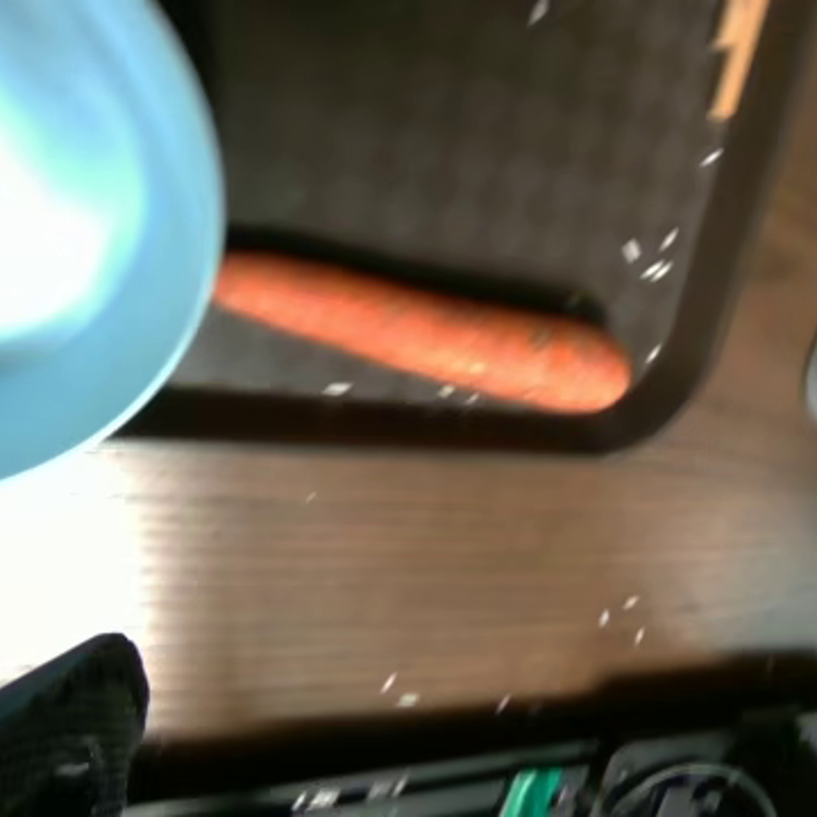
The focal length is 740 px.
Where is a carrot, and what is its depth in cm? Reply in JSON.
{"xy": [536, 359], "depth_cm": 21.7}
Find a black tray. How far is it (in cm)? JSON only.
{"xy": [243, 37], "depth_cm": 18.0}
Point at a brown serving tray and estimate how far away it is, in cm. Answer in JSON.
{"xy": [207, 407], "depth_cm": 20.4}
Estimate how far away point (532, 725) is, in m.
0.317
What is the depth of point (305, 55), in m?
0.187
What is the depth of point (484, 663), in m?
0.293
